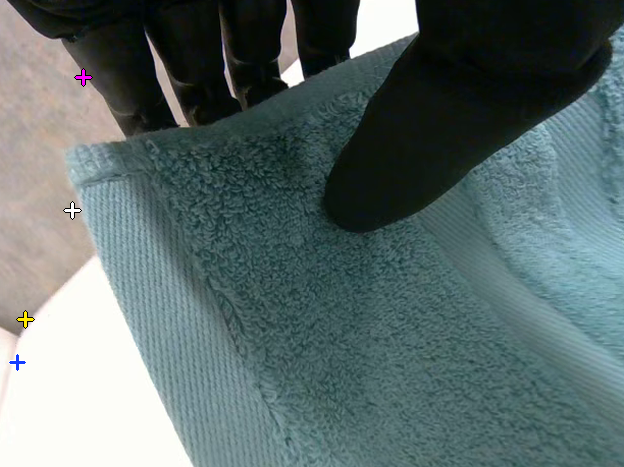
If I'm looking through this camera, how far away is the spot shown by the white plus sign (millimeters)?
592 millimetres
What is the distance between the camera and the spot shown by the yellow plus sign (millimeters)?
596 millimetres
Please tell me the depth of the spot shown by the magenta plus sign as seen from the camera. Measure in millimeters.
553 millimetres
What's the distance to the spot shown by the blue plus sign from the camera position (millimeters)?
513 millimetres
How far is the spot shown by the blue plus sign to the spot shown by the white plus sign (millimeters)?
219 millimetres
